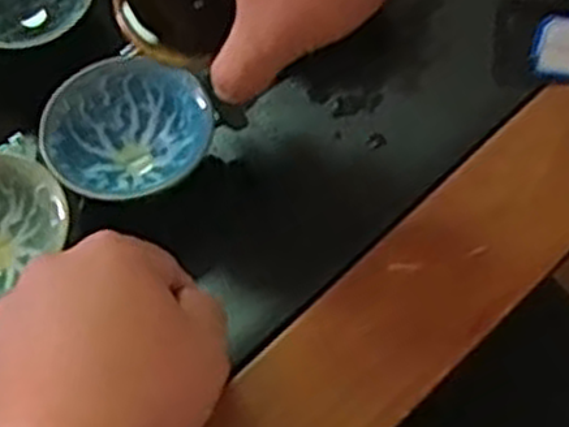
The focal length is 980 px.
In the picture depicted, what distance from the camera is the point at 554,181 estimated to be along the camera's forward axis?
49.9 centimetres

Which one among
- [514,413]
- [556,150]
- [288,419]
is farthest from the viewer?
[514,413]

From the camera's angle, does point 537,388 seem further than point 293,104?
Yes

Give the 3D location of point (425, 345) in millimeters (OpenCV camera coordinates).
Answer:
(64, 60, 458)

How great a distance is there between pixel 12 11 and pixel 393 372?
28.9 centimetres

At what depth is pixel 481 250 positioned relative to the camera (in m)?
0.478

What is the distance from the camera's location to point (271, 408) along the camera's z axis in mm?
445

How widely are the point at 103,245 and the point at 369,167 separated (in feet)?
0.605

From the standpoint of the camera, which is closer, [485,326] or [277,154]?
[485,326]

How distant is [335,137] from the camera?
51.3 cm

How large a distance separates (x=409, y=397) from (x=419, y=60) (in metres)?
0.186

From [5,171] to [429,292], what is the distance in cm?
21.1

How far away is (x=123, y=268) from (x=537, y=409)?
0.335 metres

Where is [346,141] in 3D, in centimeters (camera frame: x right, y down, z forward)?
(3.2, -3.7, 51.3)

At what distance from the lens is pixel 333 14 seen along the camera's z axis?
36.3 centimetres

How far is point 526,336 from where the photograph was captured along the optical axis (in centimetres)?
61.2

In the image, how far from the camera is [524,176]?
50.1 cm

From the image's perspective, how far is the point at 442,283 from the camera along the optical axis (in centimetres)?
47.2

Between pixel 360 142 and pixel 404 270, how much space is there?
0.075 meters

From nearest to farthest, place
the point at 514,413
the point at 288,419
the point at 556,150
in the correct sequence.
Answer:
the point at 288,419 → the point at 556,150 → the point at 514,413

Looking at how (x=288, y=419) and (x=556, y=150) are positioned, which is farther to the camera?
(x=556, y=150)

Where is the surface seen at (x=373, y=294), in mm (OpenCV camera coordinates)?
(41, 38, 471)

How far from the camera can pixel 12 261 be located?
0.475m
